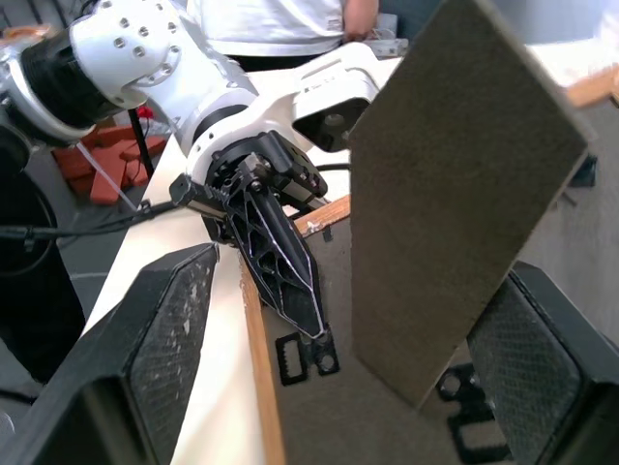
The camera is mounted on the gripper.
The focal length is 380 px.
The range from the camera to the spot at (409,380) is 114 millimetres.
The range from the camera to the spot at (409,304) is 91 millimetres.
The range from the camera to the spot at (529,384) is 66 millimetres.
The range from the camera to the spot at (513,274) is 75 millimetres.
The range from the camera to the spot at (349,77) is 174 millimetres.
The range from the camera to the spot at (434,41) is 63 millimetres.
